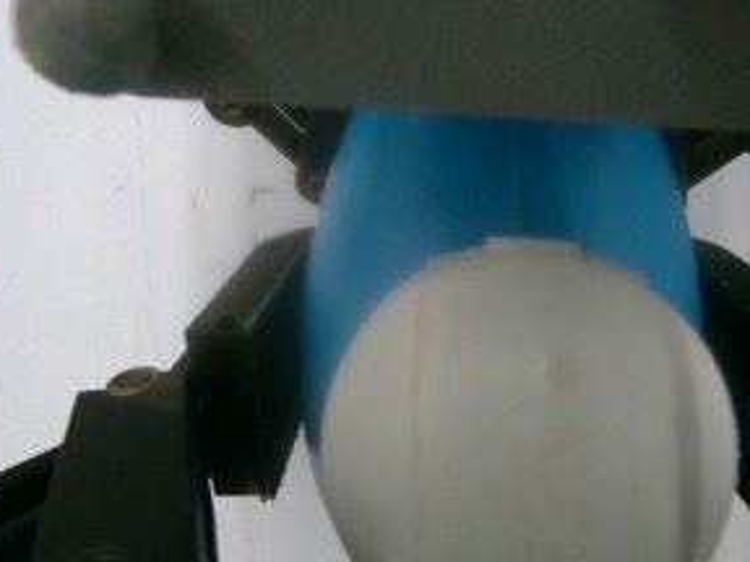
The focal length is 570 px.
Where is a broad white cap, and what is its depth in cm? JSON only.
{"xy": [532, 428], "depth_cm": 5.7}
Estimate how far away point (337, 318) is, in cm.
7.8
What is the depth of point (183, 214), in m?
0.278
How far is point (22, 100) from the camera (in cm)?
28.0
